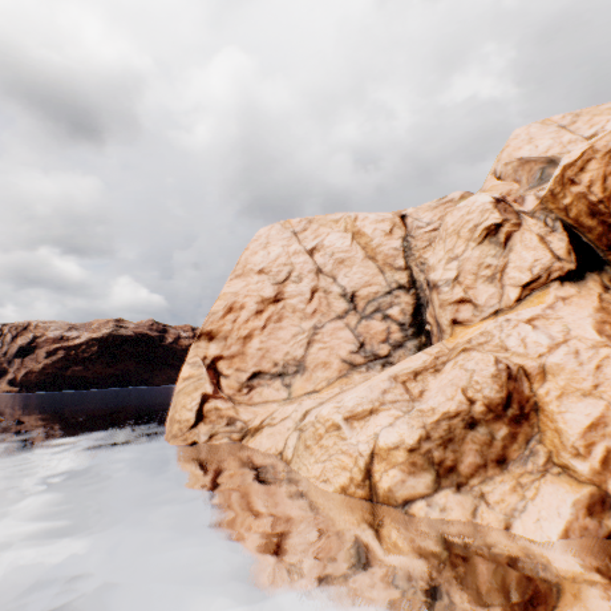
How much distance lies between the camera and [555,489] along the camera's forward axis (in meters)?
22.8

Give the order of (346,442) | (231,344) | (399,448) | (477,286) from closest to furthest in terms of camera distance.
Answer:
1. (399,448)
2. (346,442)
3. (477,286)
4. (231,344)

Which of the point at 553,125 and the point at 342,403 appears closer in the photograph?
the point at 342,403

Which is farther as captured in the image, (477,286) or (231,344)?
(231,344)

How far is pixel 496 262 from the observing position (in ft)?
124

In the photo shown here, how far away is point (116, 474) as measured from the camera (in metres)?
31.0

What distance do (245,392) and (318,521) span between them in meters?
28.0

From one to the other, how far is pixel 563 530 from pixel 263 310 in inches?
1546

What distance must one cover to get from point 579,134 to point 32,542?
69.9m

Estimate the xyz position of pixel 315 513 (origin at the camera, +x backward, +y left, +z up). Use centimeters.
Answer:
(-2393, -45, -1135)

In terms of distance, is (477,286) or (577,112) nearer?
(477,286)

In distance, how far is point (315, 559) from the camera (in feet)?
62.4

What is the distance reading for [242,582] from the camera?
17.2 m

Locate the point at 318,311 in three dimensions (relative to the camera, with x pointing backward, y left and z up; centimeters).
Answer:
(-5379, -140, -68)

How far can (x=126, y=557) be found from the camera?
1912 cm

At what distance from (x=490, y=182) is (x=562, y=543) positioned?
48204mm

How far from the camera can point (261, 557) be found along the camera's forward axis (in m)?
19.2

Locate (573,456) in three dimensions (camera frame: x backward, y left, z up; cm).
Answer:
(-2380, -1396, -787)

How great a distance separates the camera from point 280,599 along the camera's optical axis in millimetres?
16090

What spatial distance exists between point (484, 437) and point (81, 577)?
21393 mm

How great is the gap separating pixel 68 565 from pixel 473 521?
19.4 meters

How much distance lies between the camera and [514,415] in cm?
2655

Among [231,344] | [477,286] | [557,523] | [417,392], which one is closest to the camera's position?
[557,523]
